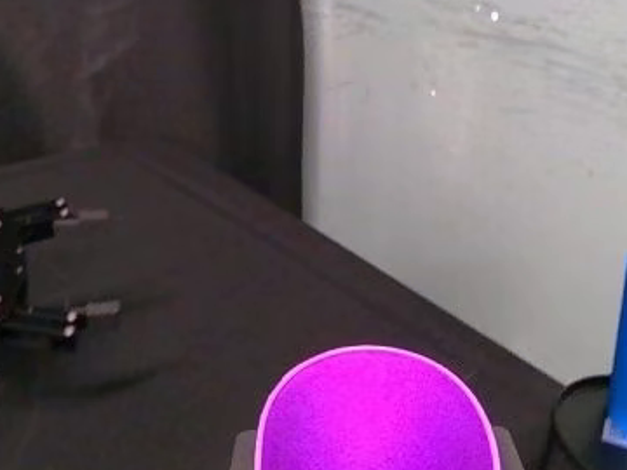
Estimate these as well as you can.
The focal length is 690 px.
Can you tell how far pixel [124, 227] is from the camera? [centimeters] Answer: 69.2 cm.
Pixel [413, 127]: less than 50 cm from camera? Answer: No.
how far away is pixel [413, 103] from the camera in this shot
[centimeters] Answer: 93.5 cm.
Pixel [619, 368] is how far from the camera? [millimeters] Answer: 310 mm.
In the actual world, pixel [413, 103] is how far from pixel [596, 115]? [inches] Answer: 11.1 in.
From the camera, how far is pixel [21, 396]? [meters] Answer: 0.468 m.
